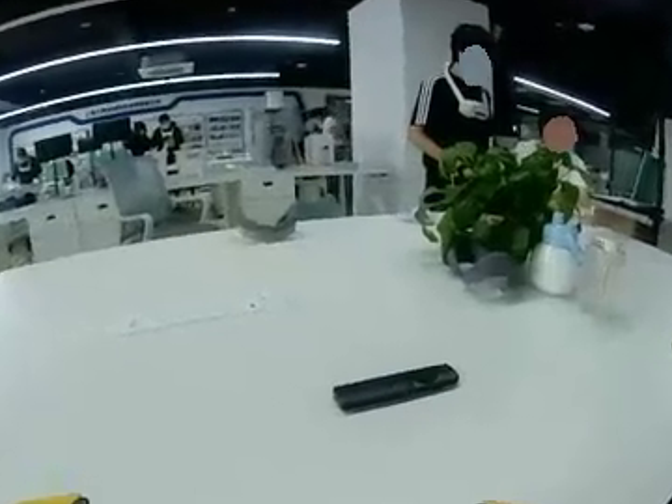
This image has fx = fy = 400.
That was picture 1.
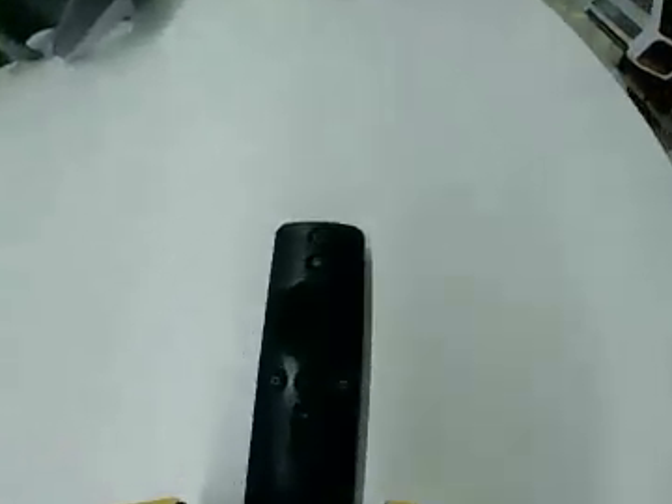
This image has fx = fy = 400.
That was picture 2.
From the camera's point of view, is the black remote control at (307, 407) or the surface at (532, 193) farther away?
the surface at (532, 193)
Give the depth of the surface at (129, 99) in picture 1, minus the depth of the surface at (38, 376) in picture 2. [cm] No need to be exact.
434 centimetres
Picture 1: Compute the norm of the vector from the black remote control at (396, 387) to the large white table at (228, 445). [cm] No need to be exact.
19 centimetres
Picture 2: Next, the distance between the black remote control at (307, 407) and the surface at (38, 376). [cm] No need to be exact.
13 centimetres
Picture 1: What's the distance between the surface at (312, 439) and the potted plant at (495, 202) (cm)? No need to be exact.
57 centimetres
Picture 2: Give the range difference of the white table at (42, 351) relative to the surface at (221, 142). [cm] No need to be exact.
-6 centimetres
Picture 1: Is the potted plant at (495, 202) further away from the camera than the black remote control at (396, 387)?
yep
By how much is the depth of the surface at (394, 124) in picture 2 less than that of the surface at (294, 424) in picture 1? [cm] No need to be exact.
14 centimetres
